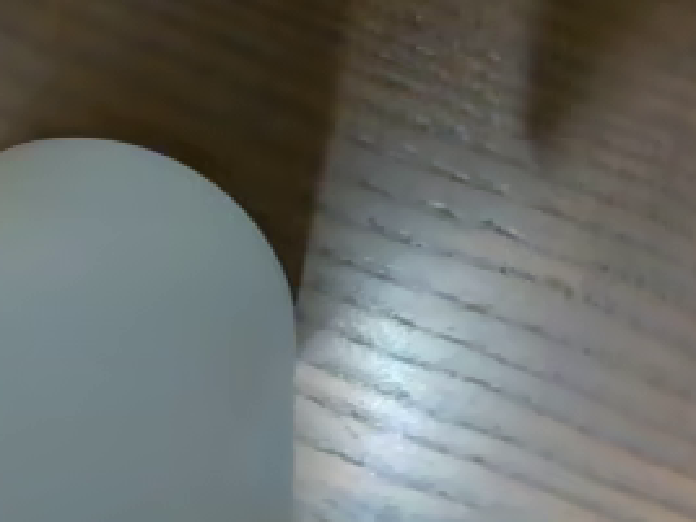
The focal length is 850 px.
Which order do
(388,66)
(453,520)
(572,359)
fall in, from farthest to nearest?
(453,520), (572,359), (388,66)

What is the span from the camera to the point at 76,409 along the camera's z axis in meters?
0.071

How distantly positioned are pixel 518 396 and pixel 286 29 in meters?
0.070

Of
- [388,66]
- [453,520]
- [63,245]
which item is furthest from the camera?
[453,520]

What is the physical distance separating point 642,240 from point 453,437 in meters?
0.047

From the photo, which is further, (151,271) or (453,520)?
(453,520)

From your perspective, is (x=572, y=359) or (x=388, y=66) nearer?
(x=388, y=66)

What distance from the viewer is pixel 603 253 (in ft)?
0.410

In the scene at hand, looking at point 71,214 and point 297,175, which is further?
point 297,175

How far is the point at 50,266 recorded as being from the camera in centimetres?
8.6

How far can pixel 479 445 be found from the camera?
0.478 ft

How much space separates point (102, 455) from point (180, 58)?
64 mm

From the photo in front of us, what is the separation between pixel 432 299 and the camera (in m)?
0.131

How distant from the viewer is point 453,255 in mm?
127

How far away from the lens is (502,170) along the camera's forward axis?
120mm

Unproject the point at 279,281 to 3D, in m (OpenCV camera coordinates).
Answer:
(-0.010, 0.003, 0.127)

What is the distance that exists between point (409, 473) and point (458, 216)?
5.2cm

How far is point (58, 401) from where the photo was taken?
70 mm

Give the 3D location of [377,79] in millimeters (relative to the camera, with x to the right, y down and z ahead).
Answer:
(4, -24, 114)

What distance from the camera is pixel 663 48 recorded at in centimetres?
10.9

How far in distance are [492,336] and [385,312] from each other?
0.017 metres

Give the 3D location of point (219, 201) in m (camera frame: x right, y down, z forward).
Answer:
(-0.019, -0.009, 0.122)

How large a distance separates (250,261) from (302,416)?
38 mm
